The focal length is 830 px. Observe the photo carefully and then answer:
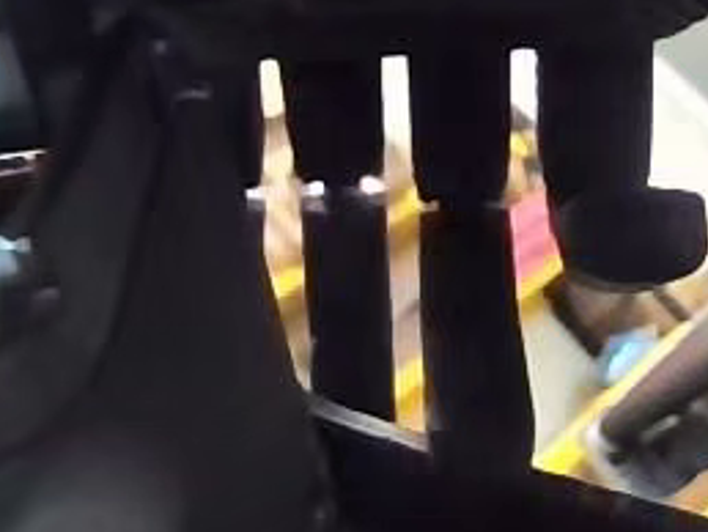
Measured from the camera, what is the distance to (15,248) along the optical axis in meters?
0.05

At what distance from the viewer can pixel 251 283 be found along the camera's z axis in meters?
0.07

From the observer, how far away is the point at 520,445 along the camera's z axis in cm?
11.3

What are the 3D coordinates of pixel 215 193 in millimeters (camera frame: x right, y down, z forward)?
(-12, -6, 69)

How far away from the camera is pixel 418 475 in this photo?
0.11m

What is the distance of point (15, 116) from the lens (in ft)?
0.19

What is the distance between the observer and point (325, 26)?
7.7cm

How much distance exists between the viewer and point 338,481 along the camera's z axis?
109 mm

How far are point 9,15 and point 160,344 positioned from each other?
0.087 ft

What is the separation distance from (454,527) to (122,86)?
0.222 feet

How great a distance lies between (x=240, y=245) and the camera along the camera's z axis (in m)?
0.07

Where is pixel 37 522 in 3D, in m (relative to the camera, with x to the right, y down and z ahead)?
(-0.022, 0.017, 0.058)

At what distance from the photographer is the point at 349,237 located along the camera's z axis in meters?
0.15

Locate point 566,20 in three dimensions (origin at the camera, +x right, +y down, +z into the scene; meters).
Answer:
(0.020, -0.023, 0.078)

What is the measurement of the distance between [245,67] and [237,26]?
0.02 meters
